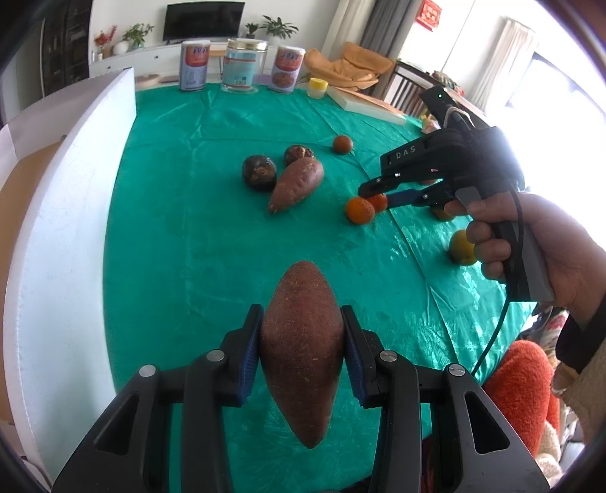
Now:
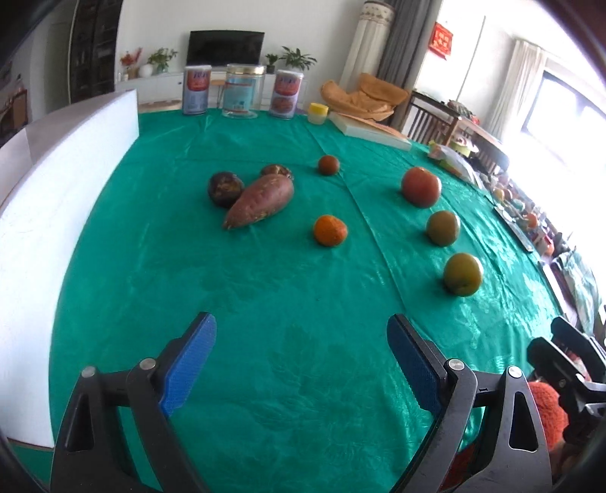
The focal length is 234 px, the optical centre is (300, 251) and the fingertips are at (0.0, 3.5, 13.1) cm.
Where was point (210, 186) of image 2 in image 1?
[245, 170]
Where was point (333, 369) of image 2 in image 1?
[383, 331]
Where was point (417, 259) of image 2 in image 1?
[427, 234]
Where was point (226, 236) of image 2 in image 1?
[270, 219]
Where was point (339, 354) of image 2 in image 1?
[384, 318]
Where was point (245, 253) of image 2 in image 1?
[292, 235]
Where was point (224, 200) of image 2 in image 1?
[260, 184]
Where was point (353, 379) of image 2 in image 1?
[397, 337]
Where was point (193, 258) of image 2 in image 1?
[244, 244]
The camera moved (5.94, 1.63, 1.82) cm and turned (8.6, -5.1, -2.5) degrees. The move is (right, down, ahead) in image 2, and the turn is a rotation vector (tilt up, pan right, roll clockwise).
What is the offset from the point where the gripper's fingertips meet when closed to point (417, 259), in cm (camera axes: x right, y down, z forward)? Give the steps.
In image 1: (427, 234)
Lens distortion: too large to triangulate
Estimated depth: about 24.3 cm
Right of the camera: about 13.4 cm
Down from the camera: about 0.9 cm
Offset = (right, down, depth) - fingertips = (13.4, 0.9, 24.3) - (0.0, 3.5, 13.1) = (13.4, -2.6, 11.2) cm
Between the fingers? no
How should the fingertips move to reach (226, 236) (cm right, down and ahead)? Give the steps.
In image 1: (270, 219)
Lens distortion: small
Without the rotation = (270, 219) rotated by (-8.6, 5.1, 2.5) degrees = (292, 254)
Shift in x = 292 - 226 = 66 px
Pixels from centre = 292 - 300 = -8 px
Depth = (focal length * move right - pixels from centre * move ahead) / shift = (234 * 5.94 - (-8) * 1.82) / 66 = (1389.96 - (-14.56)) / 66 = 1404.52 / 66 = 21.3 cm
Right of the camera: about -6.9 cm
Down from the camera: about -1.4 cm
Offset = (right, down, depth) - fingertips = (-6.9, -1.4, 21.3) - (0.0, 3.5, 13.1) = (-6.9, -4.9, 8.2) cm
Between the fingers? no
